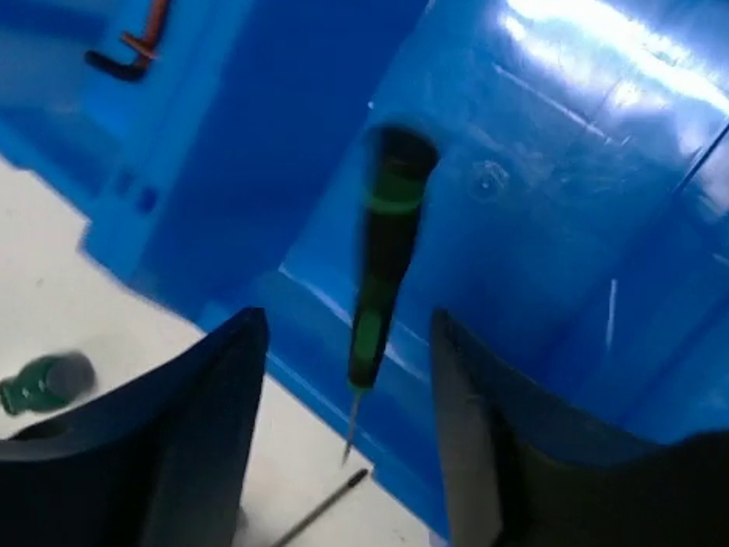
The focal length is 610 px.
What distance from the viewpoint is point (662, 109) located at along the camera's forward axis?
0.221m

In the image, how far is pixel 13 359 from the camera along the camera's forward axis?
0.407m

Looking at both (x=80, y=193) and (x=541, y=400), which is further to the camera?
(x=80, y=193)

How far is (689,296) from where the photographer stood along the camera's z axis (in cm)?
23.0

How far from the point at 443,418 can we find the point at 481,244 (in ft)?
0.488

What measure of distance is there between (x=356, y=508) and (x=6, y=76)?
27.6cm

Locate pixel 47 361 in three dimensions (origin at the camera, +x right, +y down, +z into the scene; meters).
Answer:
(-0.186, 0.052, 0.360)

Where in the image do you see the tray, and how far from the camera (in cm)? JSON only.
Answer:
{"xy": [622, 184], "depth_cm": 23.2}

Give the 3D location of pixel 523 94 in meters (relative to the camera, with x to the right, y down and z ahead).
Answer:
(0.064, -0.072, 0.241)

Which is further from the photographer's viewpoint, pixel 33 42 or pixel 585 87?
pixel 33 42

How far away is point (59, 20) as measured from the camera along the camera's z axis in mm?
294

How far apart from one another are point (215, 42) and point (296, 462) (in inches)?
9.00

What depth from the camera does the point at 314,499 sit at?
1.074ft

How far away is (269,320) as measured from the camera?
271 millimetres

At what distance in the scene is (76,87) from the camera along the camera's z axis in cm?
32.6

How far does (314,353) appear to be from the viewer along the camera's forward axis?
26.8 cm

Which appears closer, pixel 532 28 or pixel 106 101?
pixel 532 28

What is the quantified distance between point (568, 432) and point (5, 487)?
2.38 inches

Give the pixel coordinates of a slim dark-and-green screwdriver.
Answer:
(381, 254)
